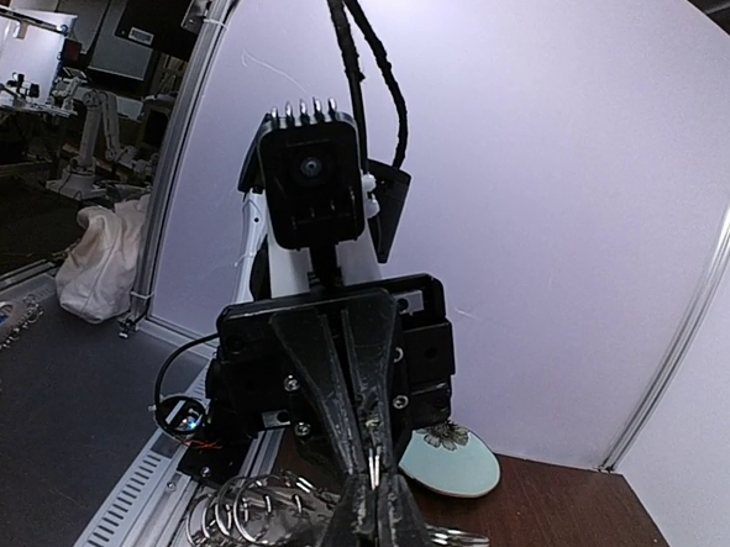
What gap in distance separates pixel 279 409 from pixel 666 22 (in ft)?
2.832

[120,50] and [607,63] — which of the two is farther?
[120,50]

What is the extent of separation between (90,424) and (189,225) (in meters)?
0.361

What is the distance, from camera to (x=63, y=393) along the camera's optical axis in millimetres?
438

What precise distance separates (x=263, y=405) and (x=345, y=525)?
114 mm

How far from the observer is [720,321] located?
0.606m

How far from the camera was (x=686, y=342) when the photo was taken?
67.4 cm

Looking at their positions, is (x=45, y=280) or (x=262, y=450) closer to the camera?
(x=262, y=450)

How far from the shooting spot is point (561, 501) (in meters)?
0.581

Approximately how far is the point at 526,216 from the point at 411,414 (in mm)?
552

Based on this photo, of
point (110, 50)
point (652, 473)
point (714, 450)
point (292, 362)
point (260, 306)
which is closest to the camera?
point (292, 362)

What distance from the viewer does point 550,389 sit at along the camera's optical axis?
2.392 ft

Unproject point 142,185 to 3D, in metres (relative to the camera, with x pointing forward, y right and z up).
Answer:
(1.080, -0.644, 0.251)

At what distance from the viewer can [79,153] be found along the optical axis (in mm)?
1026

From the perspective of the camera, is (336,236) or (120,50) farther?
(120,50)

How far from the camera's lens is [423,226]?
0.658 meters

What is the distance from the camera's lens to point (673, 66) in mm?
556

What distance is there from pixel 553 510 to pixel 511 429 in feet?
0.692

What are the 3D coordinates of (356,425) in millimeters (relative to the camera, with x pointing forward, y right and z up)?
(112, -2, -42)

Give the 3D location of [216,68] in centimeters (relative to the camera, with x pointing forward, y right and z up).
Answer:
(59.0, -23.9, 32.8)

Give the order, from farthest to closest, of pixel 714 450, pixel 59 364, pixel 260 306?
pixel 714 450 > pixel 59 364 > pixel 260 306

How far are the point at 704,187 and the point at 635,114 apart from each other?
0.218 m

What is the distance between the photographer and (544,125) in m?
0.605
